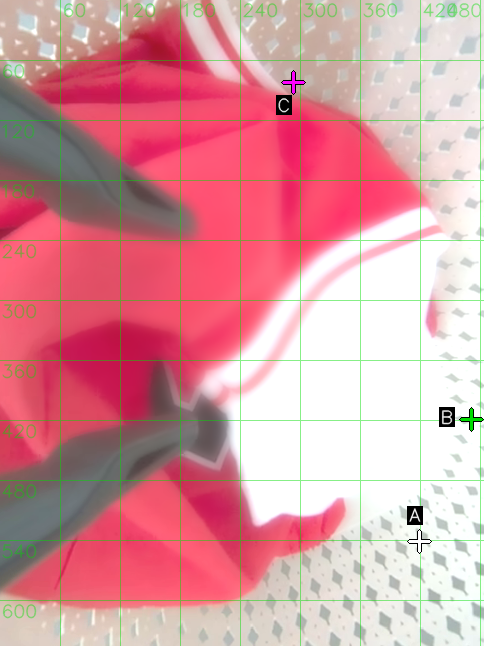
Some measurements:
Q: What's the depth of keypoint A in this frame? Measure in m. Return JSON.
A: {"answer_m": 0.198}
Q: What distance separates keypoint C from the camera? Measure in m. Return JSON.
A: {"answer_m": 0.192}
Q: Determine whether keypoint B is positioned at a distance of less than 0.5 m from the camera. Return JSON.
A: {"answer": true}
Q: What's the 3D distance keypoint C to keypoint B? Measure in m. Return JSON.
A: {"answer_m": 0.174}
